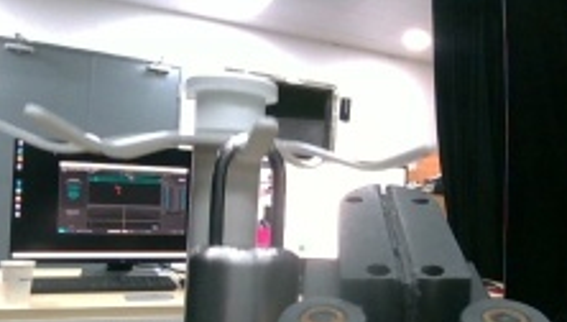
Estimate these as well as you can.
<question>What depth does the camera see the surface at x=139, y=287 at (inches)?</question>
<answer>60.0 in.</answer>
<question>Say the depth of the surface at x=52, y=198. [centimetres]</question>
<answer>162.4 cm.</answer>
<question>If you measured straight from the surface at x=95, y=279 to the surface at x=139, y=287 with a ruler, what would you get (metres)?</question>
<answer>0.155 m.</answer>
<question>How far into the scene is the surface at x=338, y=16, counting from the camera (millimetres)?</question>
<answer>4503 mm.</answer>
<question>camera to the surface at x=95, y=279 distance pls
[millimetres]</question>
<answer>1594 mm.</answer>
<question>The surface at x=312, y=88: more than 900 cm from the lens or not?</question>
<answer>No.</answer>
